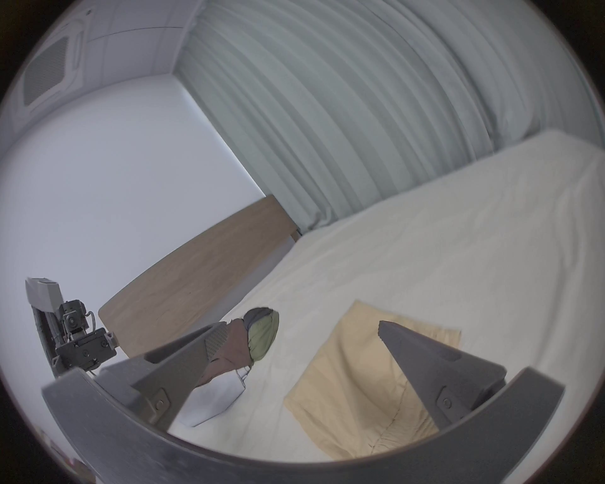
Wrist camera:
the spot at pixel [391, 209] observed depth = 76cm
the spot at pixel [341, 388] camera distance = 19cm
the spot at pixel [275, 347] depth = 42cm
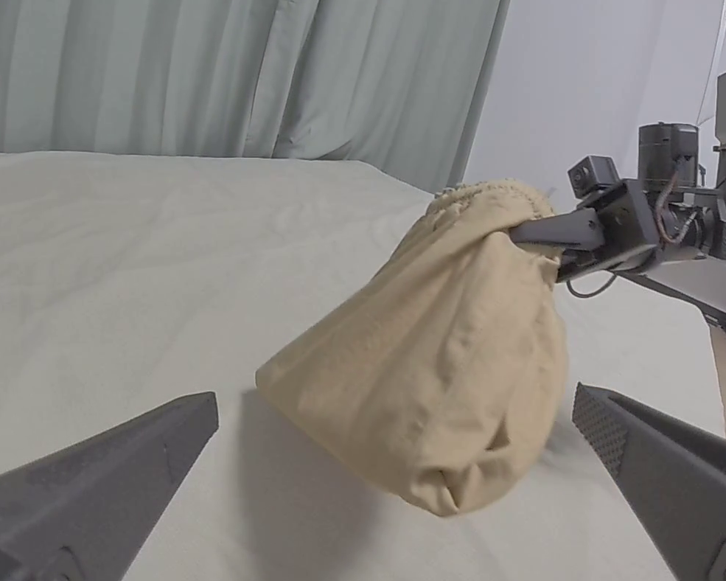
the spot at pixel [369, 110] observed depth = 155cm
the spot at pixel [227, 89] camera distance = 113cm
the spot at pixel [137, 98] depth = 94cm
